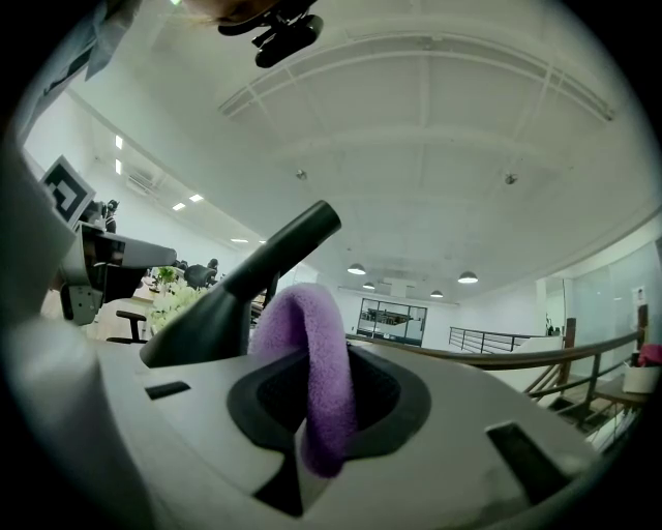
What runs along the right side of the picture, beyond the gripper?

It is a railing with a curved handrail.

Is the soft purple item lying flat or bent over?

It is bent over into an arch shape.

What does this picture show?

A fisheye view from a gripper shows a fuzzy purple item in front of a dark tube, inside a bright white room with ceiling lights, a railing and office chairs in the background.

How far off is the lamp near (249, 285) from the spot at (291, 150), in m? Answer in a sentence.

The lamp near (249, 285) lies at a distance from the spot at (291, 150) of about 3.19 m.

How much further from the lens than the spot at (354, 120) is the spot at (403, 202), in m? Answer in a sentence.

Compared with the spot at (354, 120), the spot at (403, 202) is farther from the lens by 1.30 m.

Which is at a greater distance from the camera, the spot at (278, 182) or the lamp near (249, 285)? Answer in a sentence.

Measured from the camera, the farther of the spot at (278, 182) and the lamp near (249, 285) is the spot at (278, 182).

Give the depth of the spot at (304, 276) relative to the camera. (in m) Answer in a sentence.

The camera sees the spot at (304, 276) at a depth of 6.23 m.

